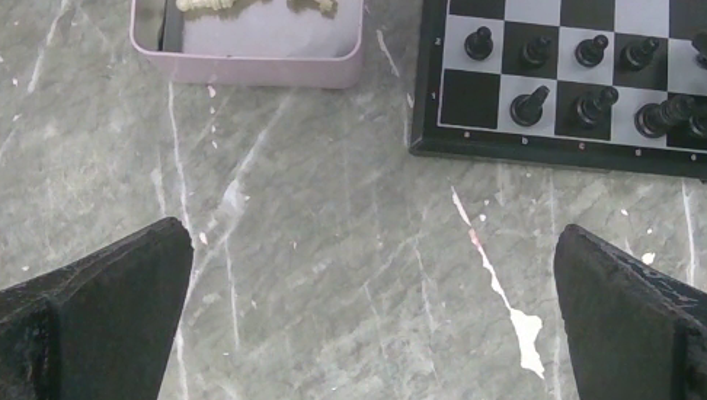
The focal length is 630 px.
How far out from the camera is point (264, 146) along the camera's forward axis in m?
0.35

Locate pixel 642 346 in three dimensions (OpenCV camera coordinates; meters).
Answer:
(0.045, 0.023, 0.095)

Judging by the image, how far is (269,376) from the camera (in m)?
0.34

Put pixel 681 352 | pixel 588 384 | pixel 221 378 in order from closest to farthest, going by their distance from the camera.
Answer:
pixel 681 352, pixel 588 384, pixel 221 378

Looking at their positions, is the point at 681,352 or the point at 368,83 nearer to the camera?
the point at 681,352

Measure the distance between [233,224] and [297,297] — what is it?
53mm

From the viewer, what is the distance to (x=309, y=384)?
0.34 metres

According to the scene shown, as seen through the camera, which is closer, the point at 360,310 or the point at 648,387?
the point at 648,387

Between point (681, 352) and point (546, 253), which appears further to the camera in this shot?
point (546, 253)

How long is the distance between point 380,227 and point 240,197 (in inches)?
3.11

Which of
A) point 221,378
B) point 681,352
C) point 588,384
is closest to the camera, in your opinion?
point 681,352

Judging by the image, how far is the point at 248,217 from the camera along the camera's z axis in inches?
13.85

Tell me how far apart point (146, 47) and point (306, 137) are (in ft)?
0.32

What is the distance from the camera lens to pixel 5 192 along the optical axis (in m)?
0.36

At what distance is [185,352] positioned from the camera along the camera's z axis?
13.60 inches

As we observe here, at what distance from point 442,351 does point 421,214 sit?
7.5 cm

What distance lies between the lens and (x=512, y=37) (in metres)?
0.34

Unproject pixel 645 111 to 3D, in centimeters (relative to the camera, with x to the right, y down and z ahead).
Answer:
(16.0, -4.8, 33.1)

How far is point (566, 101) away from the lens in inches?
13.28

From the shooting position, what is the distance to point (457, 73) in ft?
1.12

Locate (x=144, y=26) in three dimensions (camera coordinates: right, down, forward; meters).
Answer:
(-0.110, -0.092, 0.336)

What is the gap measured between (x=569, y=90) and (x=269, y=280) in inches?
7.66

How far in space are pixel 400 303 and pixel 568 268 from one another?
215 millimetres
